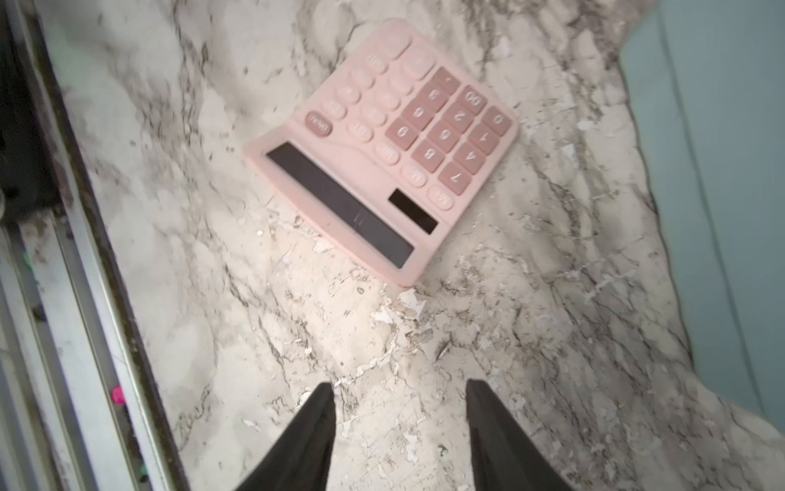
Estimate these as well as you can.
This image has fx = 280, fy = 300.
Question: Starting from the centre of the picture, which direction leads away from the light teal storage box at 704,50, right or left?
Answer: left

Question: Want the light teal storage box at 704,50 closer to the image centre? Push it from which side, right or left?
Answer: right

